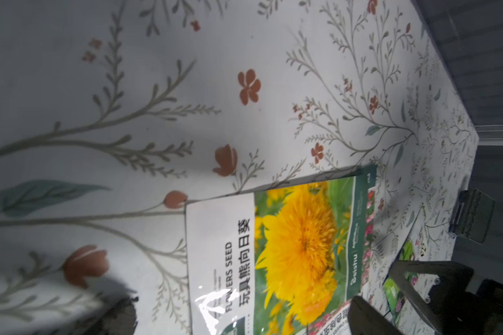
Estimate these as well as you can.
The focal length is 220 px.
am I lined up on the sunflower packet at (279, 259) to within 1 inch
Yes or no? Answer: No.
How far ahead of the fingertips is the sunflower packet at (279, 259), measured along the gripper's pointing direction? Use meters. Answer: That'd be 0.051 meters.
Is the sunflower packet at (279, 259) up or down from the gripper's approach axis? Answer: You'd move down.
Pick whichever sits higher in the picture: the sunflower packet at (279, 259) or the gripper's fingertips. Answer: In the picture, the sunflower packet at (279, 259) appears higher than the gripper's fingertips.
